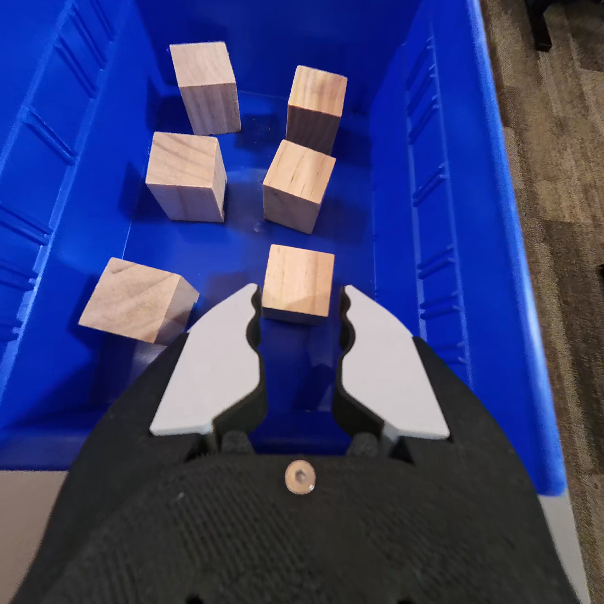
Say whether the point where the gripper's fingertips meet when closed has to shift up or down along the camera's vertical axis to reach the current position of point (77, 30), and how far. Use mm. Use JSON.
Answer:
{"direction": "up", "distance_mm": 138}

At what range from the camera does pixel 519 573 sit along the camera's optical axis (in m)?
0.04

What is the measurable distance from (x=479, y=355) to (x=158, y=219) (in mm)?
213

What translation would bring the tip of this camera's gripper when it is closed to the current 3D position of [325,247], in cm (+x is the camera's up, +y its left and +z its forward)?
(3.6, -1.8, 5.1)

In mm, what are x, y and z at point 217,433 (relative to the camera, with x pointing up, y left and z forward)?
(-34, 22, 65)

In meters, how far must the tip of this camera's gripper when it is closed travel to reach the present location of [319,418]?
0.08

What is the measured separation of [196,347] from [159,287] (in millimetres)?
69

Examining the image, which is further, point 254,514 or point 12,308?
point 12,308

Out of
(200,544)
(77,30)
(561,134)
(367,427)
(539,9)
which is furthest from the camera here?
(539,9)

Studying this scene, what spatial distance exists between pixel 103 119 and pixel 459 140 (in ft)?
0.67

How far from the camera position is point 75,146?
0.14 metres

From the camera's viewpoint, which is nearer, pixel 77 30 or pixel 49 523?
pixel 49 523

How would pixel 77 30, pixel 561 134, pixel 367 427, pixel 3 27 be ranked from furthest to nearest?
1. pixel 561 134
2. pixel 77 30
3. pixel 3 27
4. pixel 367 427

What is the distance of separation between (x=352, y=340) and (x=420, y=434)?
0.126ft

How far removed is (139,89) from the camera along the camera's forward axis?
0.607 feet

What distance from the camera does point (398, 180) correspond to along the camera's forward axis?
0.580 feet

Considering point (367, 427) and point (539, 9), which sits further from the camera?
point (539, 9)

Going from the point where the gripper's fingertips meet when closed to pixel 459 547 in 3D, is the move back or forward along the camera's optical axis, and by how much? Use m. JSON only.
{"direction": "back", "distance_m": 0.104}

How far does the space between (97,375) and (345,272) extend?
0.583 feet

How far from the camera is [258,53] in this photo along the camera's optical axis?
199 millimetres

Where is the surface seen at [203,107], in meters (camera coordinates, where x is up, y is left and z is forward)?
(0.144, 0.073, 0.187)

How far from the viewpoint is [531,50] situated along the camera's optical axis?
141.5 cm

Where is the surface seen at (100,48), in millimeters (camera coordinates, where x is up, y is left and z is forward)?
(151, 120, 151)

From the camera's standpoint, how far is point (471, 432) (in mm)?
63

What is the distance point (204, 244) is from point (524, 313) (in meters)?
0.18

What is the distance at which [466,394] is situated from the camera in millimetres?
73

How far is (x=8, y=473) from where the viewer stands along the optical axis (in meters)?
0.14
